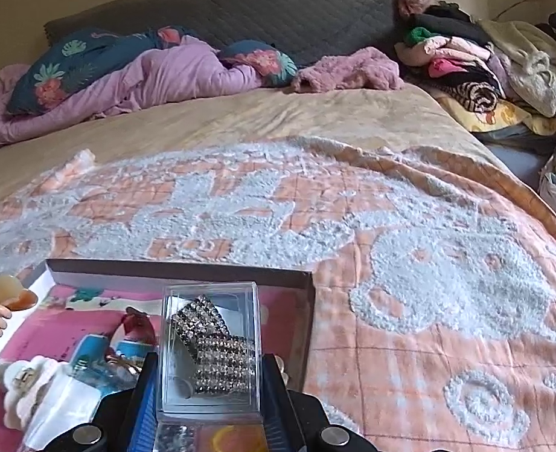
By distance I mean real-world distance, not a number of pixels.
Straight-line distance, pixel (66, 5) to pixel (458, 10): 2.342m.
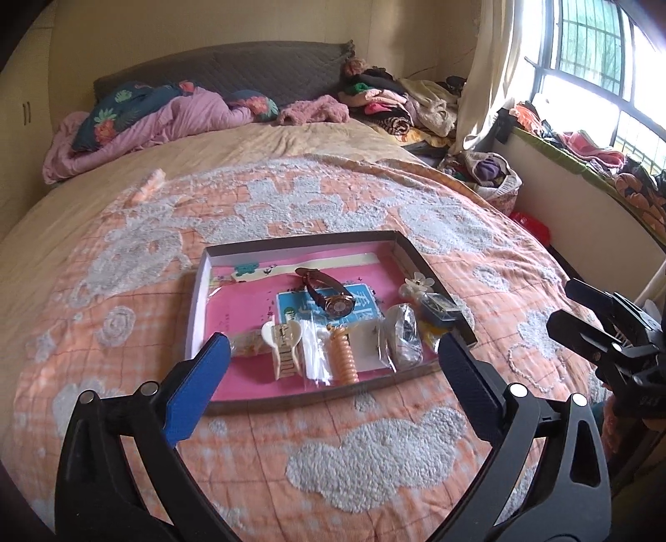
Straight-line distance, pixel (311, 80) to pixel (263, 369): 2.016m.
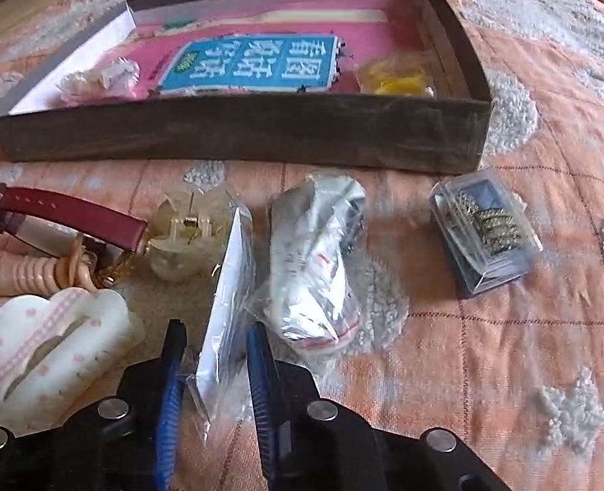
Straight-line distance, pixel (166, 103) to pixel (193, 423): 0.140m.
